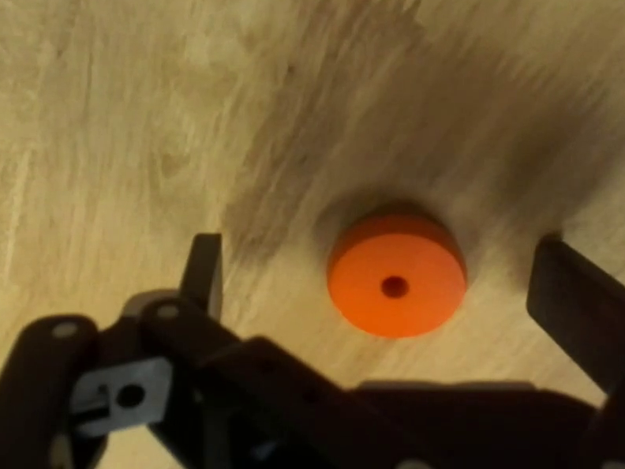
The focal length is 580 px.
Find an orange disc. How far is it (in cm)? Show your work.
Location: (374, 292)
Edges: (331, 300), (458, 250)
Apparent size = sqrt((458 - 331)^2 + (300 - 250)^2) = 136 px
Physical size: about 3.6 cm
Distance = focal length * physical size / apparent size = 580 * 3.6 / 136 = 15.4 cm
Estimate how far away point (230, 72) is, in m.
0.142
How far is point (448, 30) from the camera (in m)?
0.131
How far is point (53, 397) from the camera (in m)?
0.090
